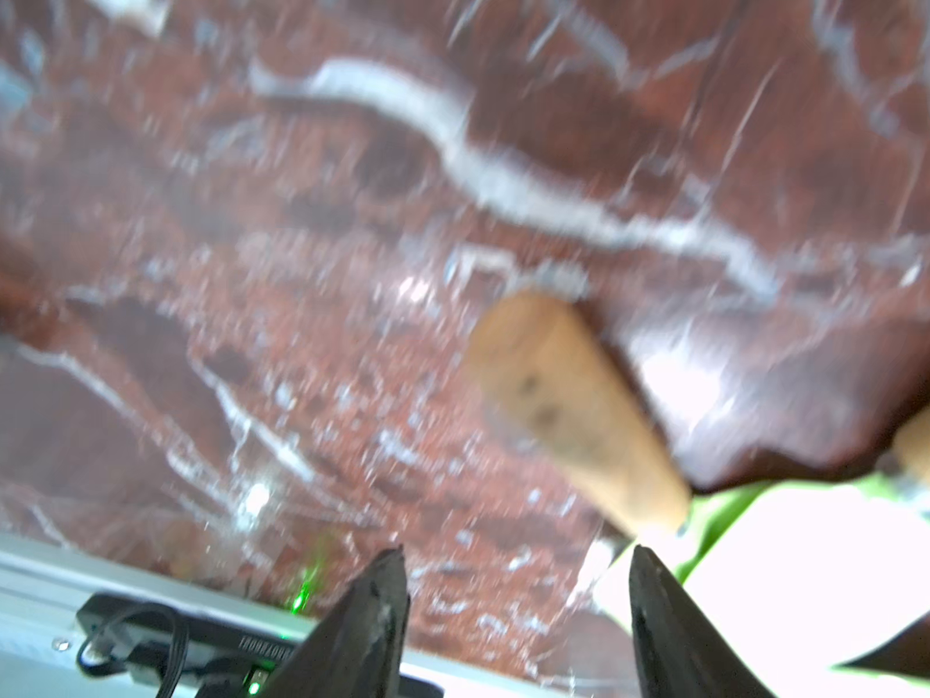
sideways + vertical offset from gripper axis to the shovel
100 mm right and 33 mm down, then it's aligned.
Going 40 mm along the direction the fingers point: short of the shovel still? Return a boolean.
False
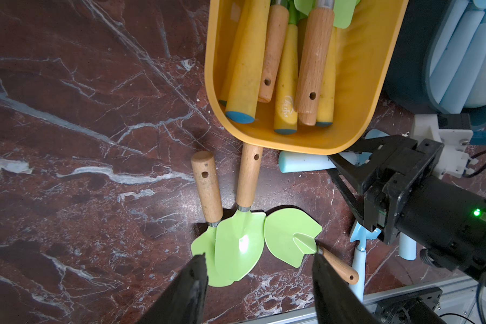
sideways + vertical offset from gripper axis to the yellow box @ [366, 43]
115 mm right and 106 mm up, then it's aligned.
Going 190 mm along the direction the fingers point: short of the wooden handle @ [202, 160] still? Return a boolean.
False
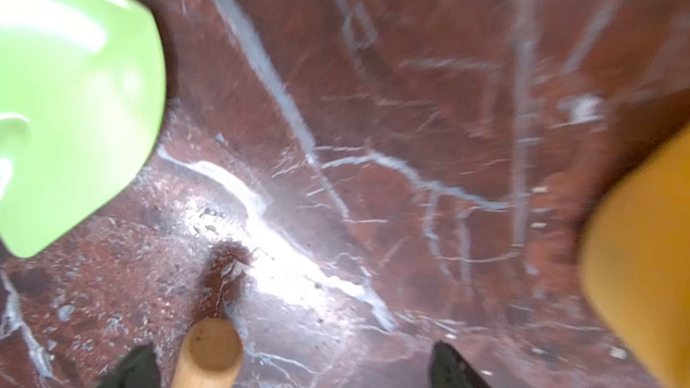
sideways + vertical offset from gripper axis to the green shovel @ [22, 88]
93 mm left and 47 mm up, then it's aligned.
Going 30 mm along the direction the fingers point: short of the green shovel @ [22, 88] still? Return a boolean.
True
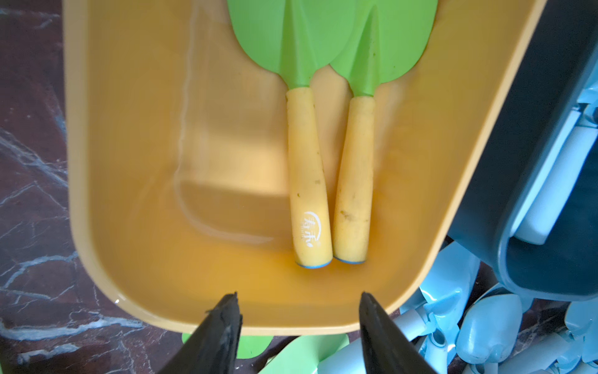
sideways + vertical offset from gripper axis to the yellow box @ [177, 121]
72 mm left and 64 mm up, then it's aligned.
Going 40 mm along the direction the fingers point: short of the yellow box still? Return a boolean.
True
